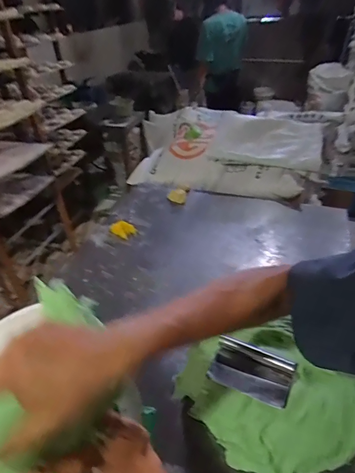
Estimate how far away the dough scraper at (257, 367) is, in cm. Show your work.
Edge pixels: (214, 357), (291, 386)
True span ≈ 16.1 cm
Span in pixels = √((291 − 214)² + (386 − 357)²) = 82 px
Focal length ≈ 340 px
Depth = focal length × true span / span in pixels = 340 × 16.1 / 82 = 66.8 cm
